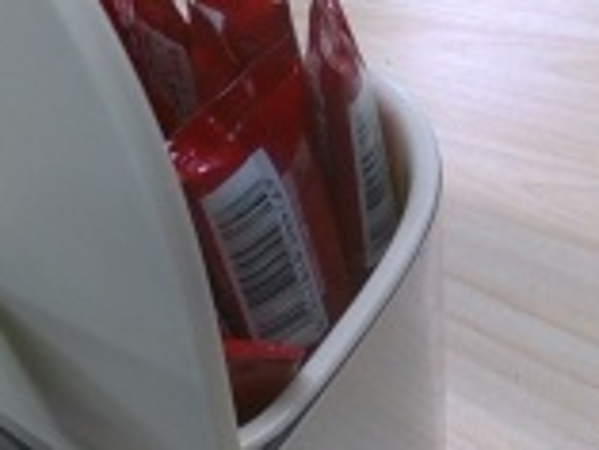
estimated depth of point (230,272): 112 millimeters
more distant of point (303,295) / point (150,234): Point (303,295)
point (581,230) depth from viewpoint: 289 millimeters
